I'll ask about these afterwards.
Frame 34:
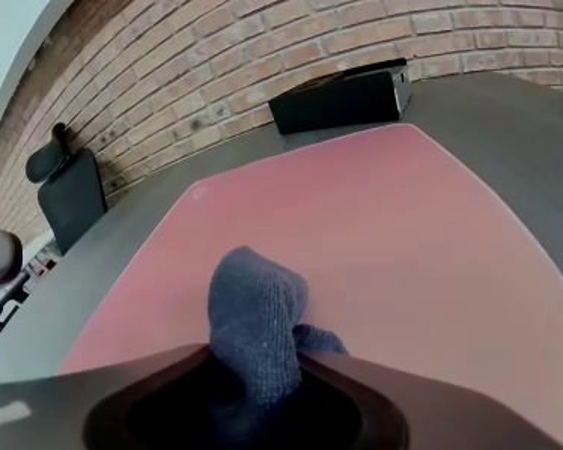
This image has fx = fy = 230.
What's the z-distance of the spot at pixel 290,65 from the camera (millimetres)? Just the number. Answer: 546
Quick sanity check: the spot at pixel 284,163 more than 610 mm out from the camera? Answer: no
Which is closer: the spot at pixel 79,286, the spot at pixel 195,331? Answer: spot at pixel 195,331
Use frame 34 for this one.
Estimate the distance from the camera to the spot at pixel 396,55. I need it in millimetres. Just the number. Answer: 499
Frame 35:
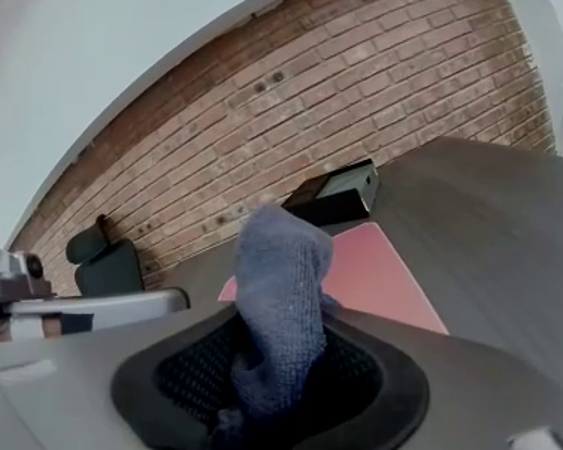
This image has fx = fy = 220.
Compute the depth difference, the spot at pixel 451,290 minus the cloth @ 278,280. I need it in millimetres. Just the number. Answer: 160
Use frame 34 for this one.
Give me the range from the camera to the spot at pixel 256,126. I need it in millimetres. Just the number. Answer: 658
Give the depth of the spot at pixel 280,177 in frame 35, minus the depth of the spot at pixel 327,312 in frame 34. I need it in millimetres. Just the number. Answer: 663
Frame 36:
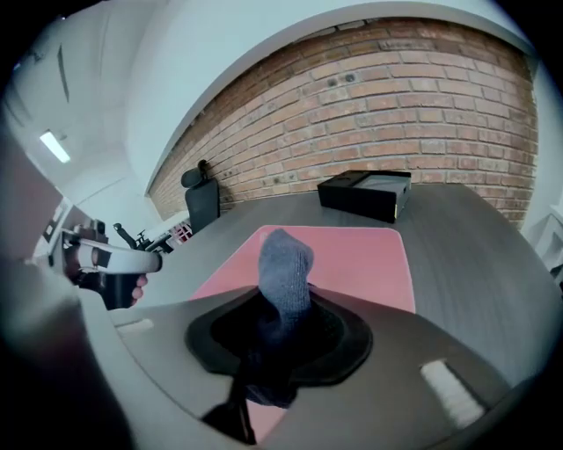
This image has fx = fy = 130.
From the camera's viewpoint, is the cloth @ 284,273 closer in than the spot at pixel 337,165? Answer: yes
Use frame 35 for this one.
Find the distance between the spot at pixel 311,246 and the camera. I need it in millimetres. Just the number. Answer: 103
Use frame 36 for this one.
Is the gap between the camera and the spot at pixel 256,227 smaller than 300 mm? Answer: no
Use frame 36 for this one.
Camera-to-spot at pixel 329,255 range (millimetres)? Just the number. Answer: 262
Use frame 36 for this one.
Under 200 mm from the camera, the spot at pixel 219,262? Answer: no
